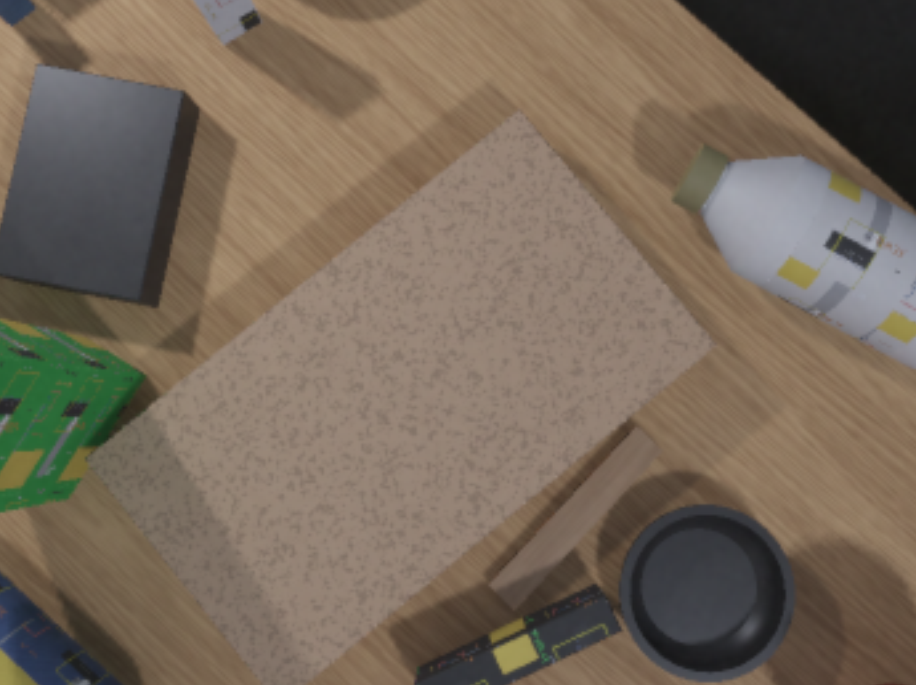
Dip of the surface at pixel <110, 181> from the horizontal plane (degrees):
0
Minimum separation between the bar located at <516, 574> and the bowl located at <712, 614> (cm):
2
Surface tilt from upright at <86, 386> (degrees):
0
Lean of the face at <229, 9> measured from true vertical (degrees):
0
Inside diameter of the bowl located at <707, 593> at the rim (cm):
7
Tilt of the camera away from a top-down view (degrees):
5
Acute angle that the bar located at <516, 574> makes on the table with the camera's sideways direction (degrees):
46
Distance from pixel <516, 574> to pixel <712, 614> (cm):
10
